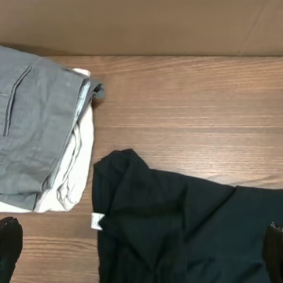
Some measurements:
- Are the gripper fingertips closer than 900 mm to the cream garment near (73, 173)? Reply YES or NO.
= YES
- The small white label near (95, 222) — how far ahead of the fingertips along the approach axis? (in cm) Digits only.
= 27.9
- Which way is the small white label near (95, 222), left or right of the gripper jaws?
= left
